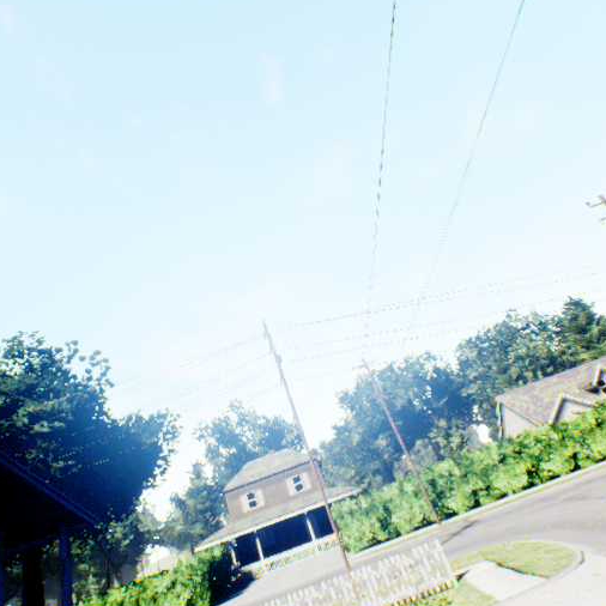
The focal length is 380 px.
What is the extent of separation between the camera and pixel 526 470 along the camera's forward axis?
27989 millimetres

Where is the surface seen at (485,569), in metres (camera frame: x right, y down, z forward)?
(5.62, 8.36, 12.20)

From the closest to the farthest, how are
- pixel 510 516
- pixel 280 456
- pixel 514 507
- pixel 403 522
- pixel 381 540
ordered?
pixel 510 516 < pixel 514 507 < pixel 403 522 < pixel 381 540 < pixel 280 456

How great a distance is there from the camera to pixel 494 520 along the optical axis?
20.5m

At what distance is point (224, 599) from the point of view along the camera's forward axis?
87.4 ft

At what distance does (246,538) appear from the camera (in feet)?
122

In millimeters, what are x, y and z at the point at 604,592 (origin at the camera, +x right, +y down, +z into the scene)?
(6058, 5906, 8109)

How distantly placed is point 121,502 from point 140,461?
25.9 ft

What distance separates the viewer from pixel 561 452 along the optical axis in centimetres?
2800

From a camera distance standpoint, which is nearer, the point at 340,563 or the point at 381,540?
the point at 340,563

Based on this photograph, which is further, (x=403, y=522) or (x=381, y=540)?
(x=381, y=540)

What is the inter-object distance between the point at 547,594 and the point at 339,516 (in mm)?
19969

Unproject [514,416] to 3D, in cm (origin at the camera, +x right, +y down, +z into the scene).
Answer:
(2268, 1249, 4315)

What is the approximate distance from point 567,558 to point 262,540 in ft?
125

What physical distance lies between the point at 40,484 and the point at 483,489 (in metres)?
28.6

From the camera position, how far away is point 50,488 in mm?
9499

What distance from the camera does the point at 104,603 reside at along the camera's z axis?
25.9 meters

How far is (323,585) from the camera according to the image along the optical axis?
39.5 ft

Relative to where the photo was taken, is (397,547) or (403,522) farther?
(403,522)

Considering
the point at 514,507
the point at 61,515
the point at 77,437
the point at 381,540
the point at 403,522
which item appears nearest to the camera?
the point at 61,515

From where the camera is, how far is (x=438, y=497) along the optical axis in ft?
88.7

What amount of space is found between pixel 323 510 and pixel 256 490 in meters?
7.08

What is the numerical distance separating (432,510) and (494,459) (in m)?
5.99
